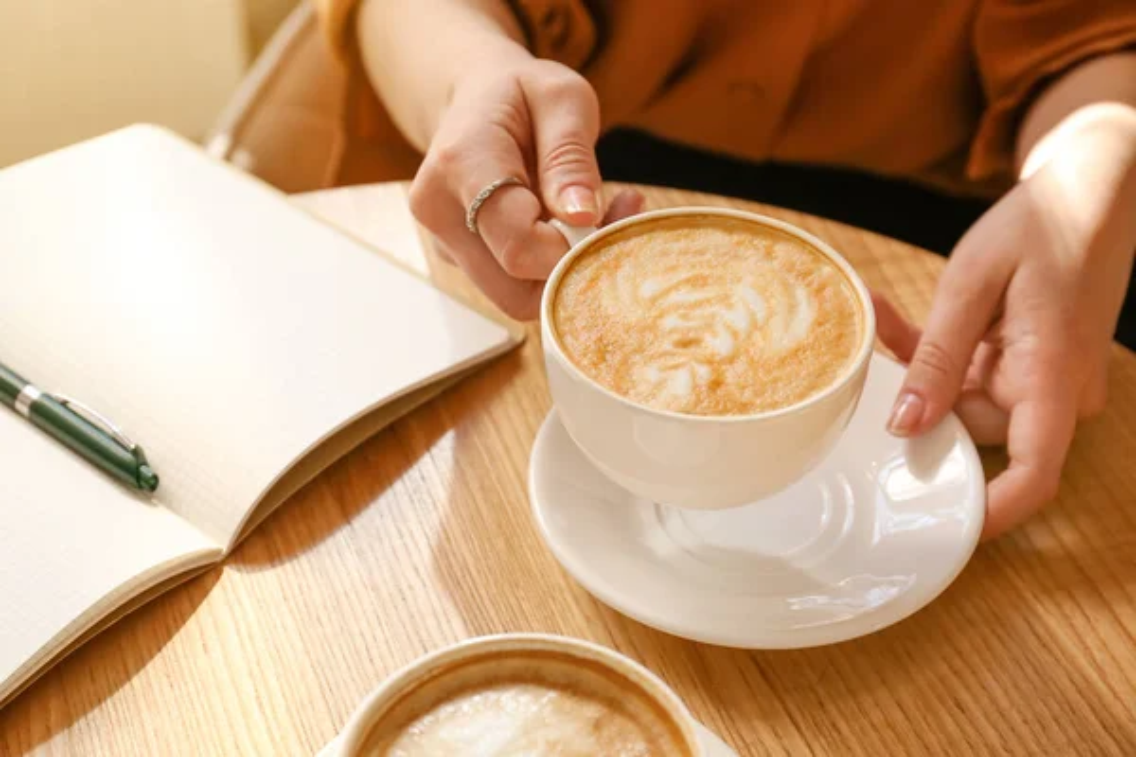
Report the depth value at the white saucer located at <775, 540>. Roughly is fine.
Around 0.59 m.
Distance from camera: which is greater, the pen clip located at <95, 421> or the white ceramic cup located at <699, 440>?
The pen clip.
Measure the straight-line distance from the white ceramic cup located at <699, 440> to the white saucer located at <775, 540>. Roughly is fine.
Around 0.08 m.
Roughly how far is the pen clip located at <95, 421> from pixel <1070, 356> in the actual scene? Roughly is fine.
Around 0.36 m.
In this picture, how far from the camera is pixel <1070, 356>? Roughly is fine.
Around 0.63 m.
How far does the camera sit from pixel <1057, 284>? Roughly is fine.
Around 0.64 m.
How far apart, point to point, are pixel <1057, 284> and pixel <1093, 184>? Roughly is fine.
Around 0.06 m.
